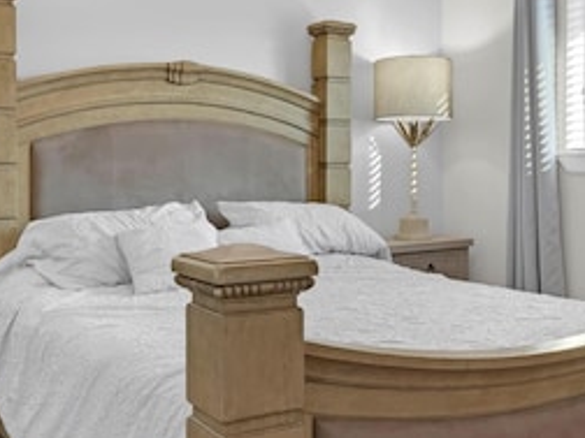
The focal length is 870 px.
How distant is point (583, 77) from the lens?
396 centimetres

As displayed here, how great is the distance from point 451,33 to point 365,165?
35.0 inches

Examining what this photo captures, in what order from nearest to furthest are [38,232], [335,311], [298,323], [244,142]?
1. [298,323]
2. [335,311]
3. [38,232]
4. [244,142]

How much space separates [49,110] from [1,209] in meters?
0.44

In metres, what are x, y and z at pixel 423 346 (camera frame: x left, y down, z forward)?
(-0.33, 0.32, 2.16)

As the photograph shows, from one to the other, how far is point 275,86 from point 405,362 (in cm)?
261

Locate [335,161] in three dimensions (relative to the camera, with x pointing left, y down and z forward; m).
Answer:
(-0.21, -0.28, 4.17)

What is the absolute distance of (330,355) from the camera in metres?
1.53

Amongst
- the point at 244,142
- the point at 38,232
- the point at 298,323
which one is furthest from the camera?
the point at 244,142

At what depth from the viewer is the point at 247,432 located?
1422 mm

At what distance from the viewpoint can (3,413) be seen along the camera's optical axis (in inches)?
109

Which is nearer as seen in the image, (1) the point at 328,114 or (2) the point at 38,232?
(2) the point at 38,232

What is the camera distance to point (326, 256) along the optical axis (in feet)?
11.8

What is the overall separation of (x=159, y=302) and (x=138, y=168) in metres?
1.08

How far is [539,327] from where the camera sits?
7.48 feet

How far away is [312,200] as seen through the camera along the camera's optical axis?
4.22 meters

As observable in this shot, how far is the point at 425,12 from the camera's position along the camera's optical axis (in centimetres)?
465

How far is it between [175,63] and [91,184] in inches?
24.8

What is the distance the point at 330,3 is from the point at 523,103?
108cm

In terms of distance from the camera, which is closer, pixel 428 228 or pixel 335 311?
pixel 335 311

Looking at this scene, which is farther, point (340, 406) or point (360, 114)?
point (360, 114)

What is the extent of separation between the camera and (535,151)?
400 cm

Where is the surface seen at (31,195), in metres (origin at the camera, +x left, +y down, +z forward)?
(1.01, -0.09, 3.52)
